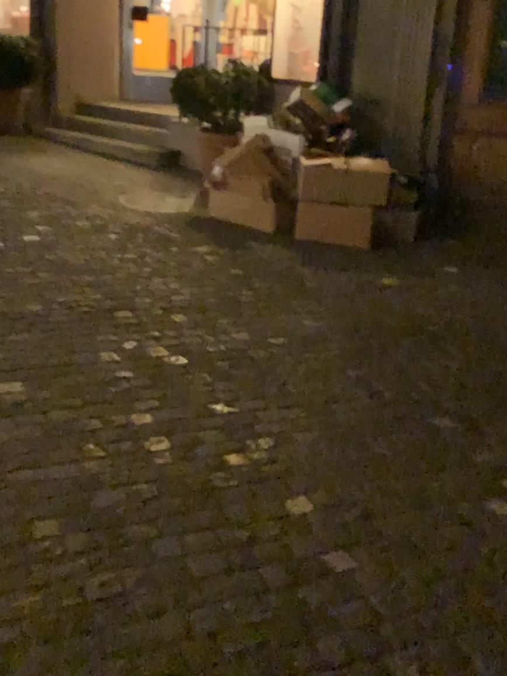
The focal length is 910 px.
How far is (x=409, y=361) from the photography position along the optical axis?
4.20 metres

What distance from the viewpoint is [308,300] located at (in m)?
4.87

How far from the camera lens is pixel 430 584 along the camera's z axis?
2.47m

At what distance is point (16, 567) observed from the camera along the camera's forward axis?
237 cm

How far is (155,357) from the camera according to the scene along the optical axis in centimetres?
387

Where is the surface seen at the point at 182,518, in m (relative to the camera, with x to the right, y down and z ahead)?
(-0.20, 0.52, 2.68)

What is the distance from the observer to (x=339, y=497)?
290 cm

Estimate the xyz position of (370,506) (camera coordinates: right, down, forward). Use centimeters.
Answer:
(36, 51, 286)

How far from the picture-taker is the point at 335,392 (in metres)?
3.74

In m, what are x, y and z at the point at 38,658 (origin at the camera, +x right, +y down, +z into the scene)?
(-0.47, 0.69, 2.06)

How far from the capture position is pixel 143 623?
7.25 ft

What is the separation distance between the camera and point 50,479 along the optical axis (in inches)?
111
